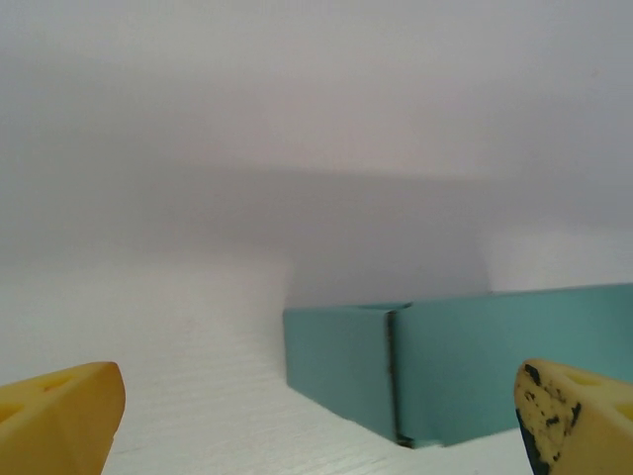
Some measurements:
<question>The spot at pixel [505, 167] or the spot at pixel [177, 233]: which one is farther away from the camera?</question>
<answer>spot at pixel [505, 167]</answer>
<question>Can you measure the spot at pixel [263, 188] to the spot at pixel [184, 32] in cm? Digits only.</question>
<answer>9.4</answer>
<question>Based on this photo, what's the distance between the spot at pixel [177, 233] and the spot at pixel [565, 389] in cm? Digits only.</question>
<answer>16.7</answer>
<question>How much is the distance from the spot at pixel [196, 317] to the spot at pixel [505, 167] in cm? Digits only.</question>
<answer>24.3</answer>
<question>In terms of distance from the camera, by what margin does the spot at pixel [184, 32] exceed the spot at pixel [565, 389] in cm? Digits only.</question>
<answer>13.2</answer>
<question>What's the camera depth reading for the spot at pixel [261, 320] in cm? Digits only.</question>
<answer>20.1</answer>
